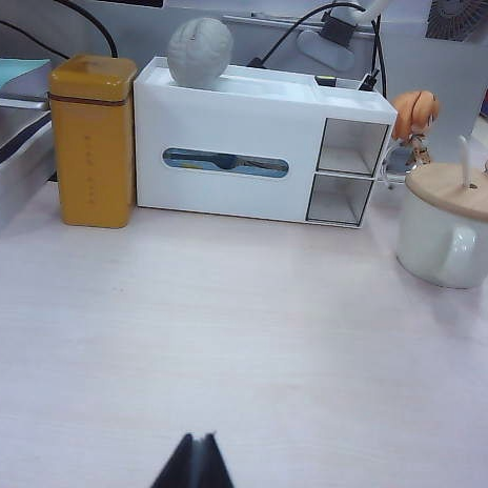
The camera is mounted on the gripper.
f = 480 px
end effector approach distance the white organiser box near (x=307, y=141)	36.9 cm
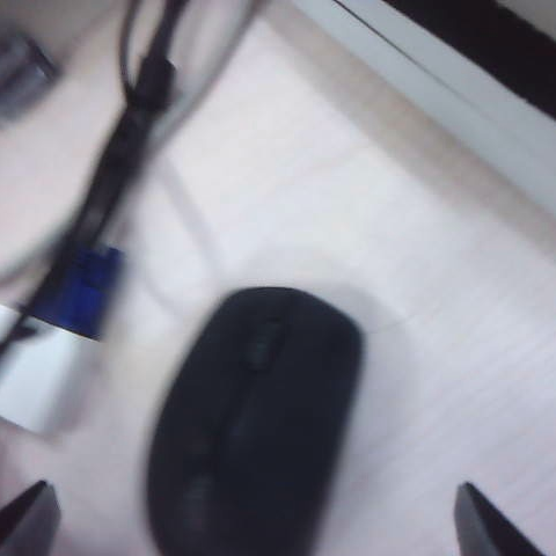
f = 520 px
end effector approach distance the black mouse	4.7 cm
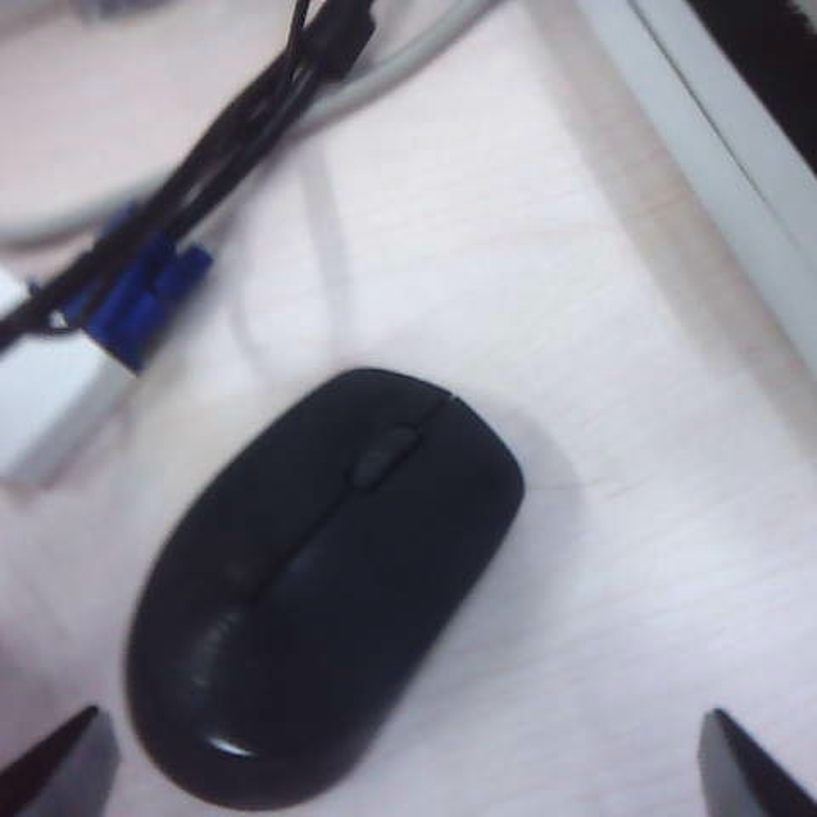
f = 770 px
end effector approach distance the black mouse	5.1 cm
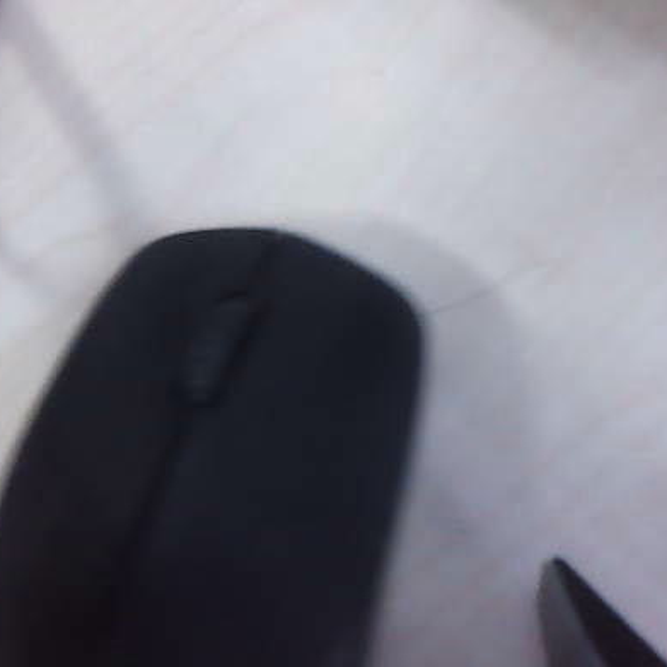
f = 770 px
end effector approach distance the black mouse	1.2 cm
